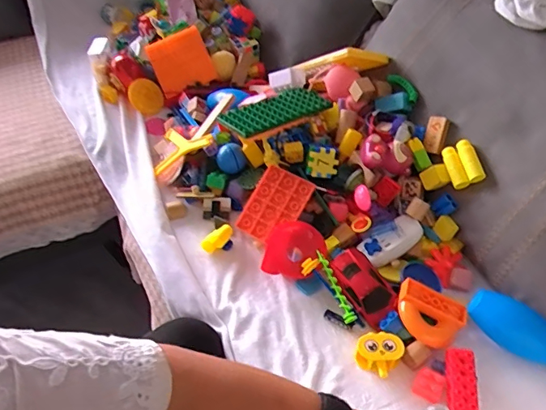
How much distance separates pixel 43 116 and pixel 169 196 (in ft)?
1.318

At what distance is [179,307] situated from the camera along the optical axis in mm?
736

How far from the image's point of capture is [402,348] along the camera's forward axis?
0.647 meters

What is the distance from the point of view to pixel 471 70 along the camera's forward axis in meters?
0.767

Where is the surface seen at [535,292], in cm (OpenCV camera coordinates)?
(37.0, 12.4, 67.4)

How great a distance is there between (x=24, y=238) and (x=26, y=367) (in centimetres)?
78.7

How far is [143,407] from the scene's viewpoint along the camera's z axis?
0.894 ft

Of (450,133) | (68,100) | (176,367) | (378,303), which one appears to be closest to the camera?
(176,367)

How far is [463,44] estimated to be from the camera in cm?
79.3

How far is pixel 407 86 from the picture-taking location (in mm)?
833

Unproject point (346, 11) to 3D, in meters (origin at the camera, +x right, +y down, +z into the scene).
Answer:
(0.157, -0.414, 1.022)

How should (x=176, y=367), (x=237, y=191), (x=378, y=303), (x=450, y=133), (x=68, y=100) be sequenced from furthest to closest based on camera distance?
(x=68, y=100)
(x=237, y=191)
(x=450, y=133)
(x=378, y=303)
(x=176, y=367)

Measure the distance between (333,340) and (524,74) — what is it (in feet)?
1.582

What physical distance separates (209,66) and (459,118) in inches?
25.60

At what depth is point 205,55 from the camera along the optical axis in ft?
3.753

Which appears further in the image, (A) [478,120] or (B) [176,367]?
(A) [478,120]

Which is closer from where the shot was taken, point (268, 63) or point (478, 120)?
point (478, 120)

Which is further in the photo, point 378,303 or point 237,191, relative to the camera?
point 237,191

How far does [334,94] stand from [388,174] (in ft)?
0.766

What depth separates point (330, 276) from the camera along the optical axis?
0.717 metres

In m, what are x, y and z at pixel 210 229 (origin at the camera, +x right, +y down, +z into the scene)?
(-0.109, 0.043, 0.826)

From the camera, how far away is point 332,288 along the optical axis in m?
0.713

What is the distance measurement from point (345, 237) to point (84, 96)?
27.14 inches
